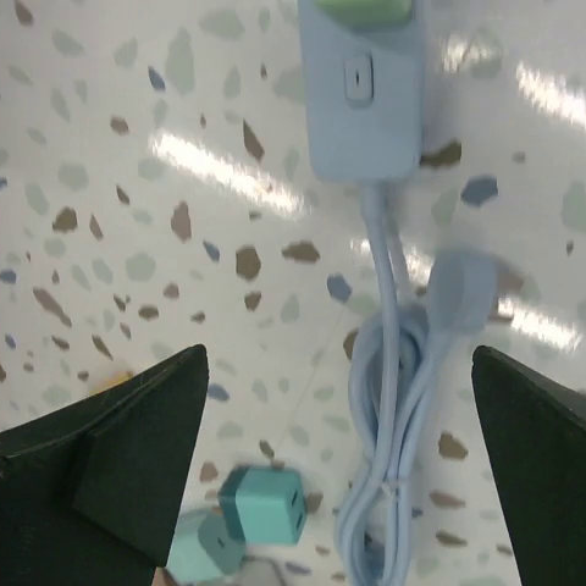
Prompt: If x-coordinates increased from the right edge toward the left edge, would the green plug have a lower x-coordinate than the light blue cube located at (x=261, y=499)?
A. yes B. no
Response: A.

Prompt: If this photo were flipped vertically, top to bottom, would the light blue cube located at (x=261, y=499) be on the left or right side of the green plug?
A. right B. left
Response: B.

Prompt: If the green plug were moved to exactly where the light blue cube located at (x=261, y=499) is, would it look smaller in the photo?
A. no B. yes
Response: B.

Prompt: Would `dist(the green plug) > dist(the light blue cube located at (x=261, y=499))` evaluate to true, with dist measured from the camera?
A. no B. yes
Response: A.

